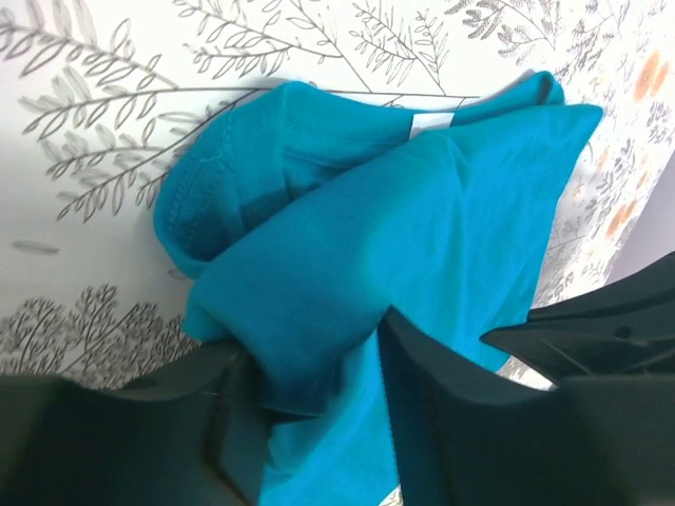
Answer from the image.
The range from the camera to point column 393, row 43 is 136 mm.
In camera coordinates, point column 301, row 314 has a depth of 118 mm.
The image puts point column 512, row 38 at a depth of 179 mm.
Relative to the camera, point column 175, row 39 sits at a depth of 93 mm.
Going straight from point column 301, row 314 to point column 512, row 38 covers 155 mm.
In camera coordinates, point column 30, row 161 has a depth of 85 mm.
